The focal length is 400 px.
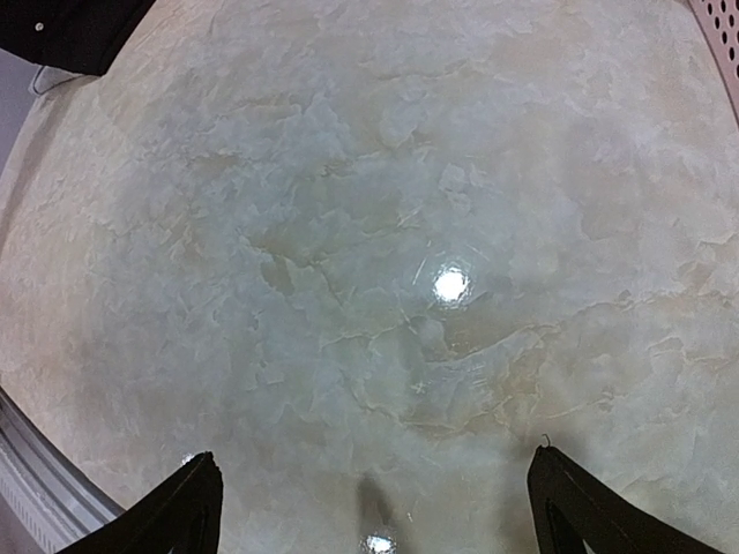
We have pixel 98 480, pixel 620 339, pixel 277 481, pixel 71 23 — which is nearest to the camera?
pixel 620 339

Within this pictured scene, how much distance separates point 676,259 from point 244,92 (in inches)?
12.27

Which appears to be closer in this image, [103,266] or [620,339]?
[620,339]

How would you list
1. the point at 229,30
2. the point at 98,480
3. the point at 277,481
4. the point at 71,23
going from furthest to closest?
1. the point at 71,23
2. the point at 229,30
3. the point at 98,480
4. the point at 277,481

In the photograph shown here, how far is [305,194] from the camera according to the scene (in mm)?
233

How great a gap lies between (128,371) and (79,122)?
346 mm

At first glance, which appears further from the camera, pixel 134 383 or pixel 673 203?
pixel 134 383

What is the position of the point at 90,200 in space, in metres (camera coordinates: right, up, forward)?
(-0.276, 0.074, 0.314)

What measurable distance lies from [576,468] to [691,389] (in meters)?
0.127

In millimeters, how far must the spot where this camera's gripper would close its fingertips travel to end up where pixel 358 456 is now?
101

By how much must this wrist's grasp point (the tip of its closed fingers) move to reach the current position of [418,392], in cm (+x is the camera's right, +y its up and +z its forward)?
(2.2, -0.4, 9.2)

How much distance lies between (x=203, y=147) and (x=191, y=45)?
156 mm

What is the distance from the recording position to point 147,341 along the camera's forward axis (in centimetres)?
24.6

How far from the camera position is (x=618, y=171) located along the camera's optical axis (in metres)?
0.179

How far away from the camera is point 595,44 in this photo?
0.652ft

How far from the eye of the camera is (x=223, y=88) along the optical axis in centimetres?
28.6

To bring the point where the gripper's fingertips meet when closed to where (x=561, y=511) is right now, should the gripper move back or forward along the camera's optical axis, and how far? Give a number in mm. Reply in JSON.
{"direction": "back", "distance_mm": 18}

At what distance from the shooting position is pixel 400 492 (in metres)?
0.175

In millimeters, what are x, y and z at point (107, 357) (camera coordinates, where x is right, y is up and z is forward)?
(-206, -64, 257)

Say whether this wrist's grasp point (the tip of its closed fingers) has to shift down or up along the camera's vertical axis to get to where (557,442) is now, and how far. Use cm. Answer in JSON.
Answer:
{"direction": "down", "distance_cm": 2.6}

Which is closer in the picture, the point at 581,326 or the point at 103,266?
the point at 581,326

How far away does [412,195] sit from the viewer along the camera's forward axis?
21.1 cm

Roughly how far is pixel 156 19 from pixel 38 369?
439mm

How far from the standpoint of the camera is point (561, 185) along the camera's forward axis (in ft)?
0.614

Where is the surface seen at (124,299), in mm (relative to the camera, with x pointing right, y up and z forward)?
(-192, -19, 264)

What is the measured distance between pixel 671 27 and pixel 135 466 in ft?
1.634

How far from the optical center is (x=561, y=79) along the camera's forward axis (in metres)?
0.201
